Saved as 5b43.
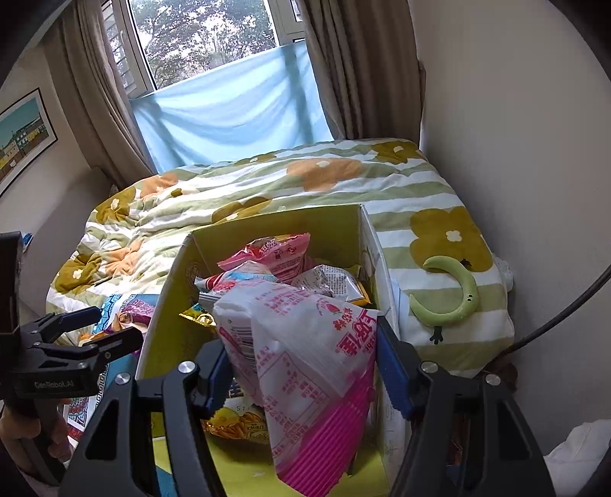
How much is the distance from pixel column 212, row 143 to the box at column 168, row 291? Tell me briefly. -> About 55.9 in apart.
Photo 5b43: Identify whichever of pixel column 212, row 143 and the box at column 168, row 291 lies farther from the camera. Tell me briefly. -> Pixel column 212, row 143 is further.
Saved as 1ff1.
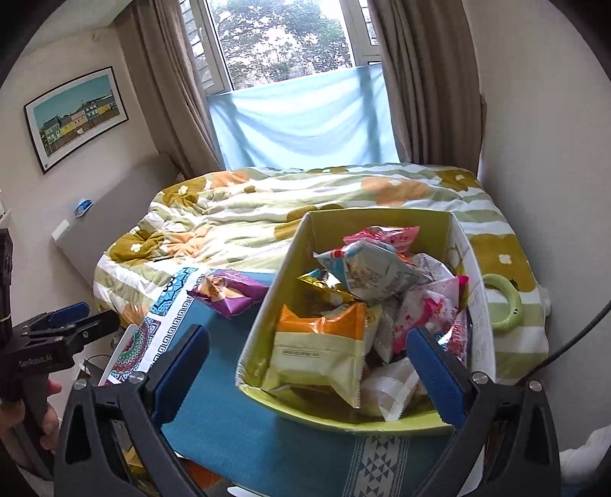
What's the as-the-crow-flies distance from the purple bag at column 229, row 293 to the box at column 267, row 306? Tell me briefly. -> 6.0 in or so.
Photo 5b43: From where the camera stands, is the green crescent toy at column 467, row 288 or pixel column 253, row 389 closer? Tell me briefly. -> Going with pixel column 253, row 389.
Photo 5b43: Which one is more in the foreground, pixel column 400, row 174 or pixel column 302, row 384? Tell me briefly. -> That's pixel column 302, row 384.
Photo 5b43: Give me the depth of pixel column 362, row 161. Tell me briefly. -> Depth: 34.4 in.
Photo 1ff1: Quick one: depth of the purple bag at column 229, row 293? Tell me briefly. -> Roughly 15.5 in from the viewpoint.
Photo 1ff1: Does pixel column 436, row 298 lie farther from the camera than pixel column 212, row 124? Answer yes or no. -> No.
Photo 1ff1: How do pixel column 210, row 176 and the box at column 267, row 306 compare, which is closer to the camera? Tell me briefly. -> Looks like the box at column 267, row 306.
